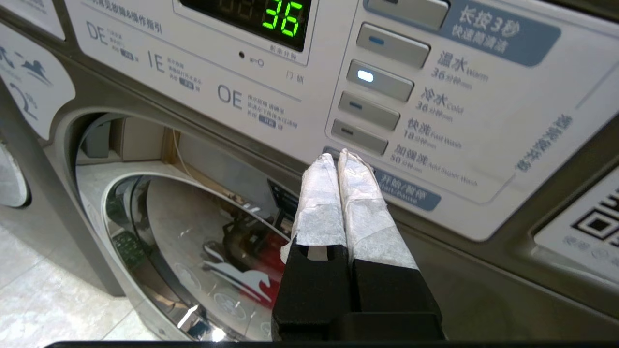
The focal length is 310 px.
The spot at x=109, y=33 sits 8 inches from the camera.
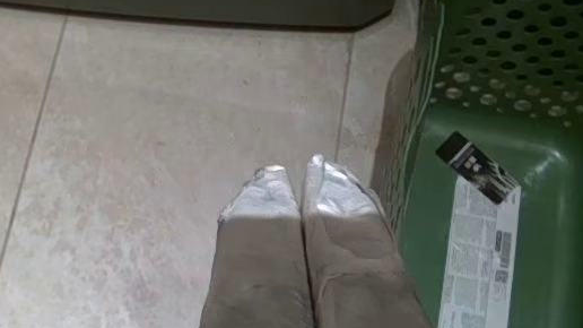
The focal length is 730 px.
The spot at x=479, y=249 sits 31 inches from the camera.
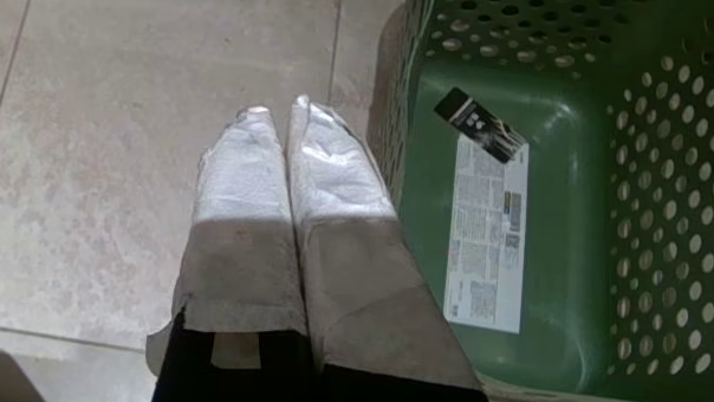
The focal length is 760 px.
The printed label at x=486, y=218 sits 31 inches from the camera.
